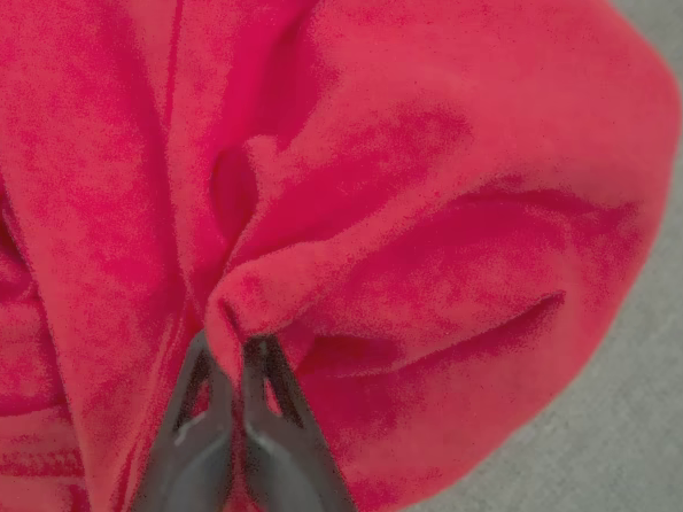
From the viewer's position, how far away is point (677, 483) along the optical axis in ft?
0.732

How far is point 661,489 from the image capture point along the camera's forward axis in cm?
22.0

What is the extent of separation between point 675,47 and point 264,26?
0.198 meters

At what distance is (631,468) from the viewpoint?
0.713 ft

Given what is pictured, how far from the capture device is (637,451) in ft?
0.720

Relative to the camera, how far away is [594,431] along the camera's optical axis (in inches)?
8.46

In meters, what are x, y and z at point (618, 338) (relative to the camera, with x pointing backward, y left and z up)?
(-0.225, -0.099, -0.030)

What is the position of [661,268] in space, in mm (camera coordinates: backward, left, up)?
(-239, -121, -5)

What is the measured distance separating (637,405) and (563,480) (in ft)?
0.136

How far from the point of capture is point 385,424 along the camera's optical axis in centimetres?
15.7

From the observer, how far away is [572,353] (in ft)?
0.528

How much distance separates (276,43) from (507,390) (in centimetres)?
11.7

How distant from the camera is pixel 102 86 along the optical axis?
14.5 centimetres

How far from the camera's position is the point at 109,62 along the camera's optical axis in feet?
0.479

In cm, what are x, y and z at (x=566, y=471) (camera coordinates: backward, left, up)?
(-20.8, -7.6, -7.4)
